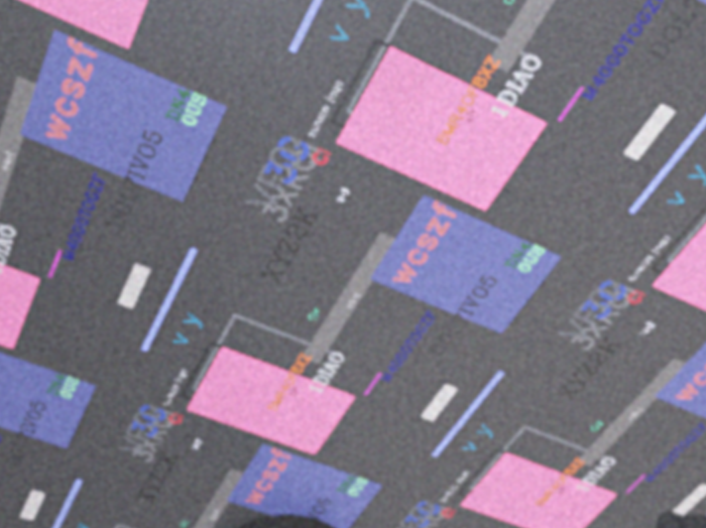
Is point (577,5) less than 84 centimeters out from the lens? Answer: Yes
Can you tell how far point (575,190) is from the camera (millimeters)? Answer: 458 millimeters
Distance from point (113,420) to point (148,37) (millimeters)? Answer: 230 millimeters
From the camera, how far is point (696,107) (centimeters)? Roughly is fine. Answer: 44 centimeters
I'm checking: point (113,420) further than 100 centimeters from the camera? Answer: No
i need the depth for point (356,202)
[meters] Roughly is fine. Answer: 0.45 meters
